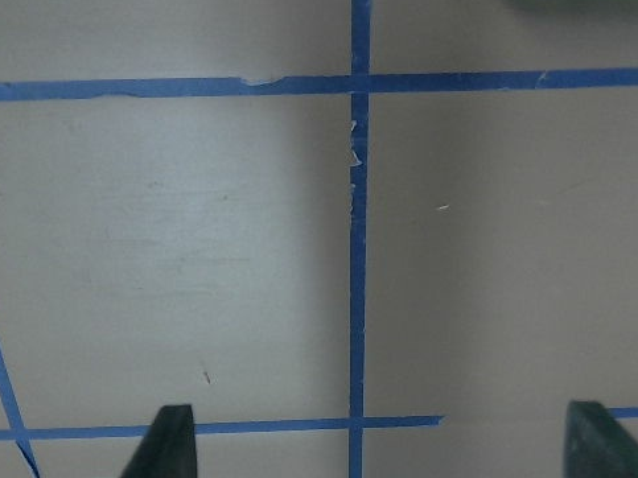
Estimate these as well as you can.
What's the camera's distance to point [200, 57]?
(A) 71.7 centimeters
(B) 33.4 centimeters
(B) 33.4 centimeters

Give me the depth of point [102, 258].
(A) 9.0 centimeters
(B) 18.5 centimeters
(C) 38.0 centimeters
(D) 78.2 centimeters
(C) 38.0 centimeters

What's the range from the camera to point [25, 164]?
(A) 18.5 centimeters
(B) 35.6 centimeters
(B) 35.6 centimeters

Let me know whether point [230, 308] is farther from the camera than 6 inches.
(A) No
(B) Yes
(B) Yes

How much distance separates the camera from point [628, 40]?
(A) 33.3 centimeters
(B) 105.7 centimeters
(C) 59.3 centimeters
(A) 33.3 centimeters

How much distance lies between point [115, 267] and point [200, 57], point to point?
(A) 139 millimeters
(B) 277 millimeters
(A) 139 millimeters

